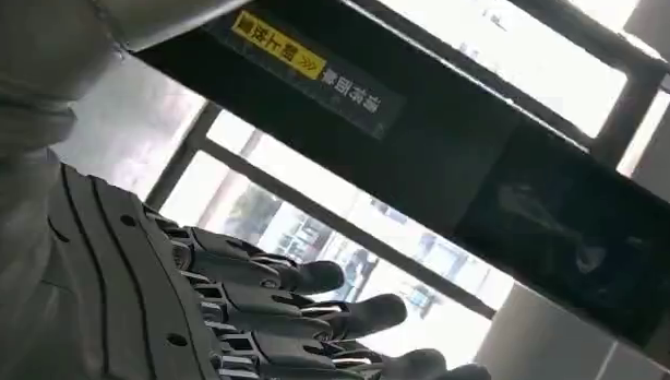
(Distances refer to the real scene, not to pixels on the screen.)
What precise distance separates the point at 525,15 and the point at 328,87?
3.06 metres

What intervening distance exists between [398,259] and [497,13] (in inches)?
68.96

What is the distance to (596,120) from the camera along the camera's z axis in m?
2.90

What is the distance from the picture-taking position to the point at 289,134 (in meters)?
0.47

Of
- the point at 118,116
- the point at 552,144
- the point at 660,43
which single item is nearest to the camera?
the point at 552,144

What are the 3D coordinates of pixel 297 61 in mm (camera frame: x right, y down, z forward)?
(-35, -124, 466)

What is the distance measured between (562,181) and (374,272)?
2567mm

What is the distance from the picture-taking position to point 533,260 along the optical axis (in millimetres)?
454

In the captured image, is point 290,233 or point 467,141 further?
point 290,233

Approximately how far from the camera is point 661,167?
2691 mm

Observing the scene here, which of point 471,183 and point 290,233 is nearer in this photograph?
point 471,183

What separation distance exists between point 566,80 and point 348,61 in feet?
9.76

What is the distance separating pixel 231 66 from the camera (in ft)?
1.54

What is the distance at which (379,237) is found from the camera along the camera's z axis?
2.98 metres

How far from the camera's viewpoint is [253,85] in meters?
0.47

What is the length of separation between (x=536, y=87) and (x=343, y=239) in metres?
1.60

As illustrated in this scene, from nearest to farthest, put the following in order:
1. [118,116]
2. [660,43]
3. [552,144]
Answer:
1. [552,144]
2. [118,116]
3. [660,43]

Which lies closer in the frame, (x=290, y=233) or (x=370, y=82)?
(x=370, y=82)

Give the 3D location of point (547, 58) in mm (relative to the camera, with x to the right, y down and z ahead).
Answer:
(1398, -868, 2995)

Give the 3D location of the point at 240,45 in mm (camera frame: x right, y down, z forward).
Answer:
(-89, -139, 469)

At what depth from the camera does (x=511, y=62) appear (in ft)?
9.92

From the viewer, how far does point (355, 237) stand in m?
2.94

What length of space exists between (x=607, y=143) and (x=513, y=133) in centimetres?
286.1
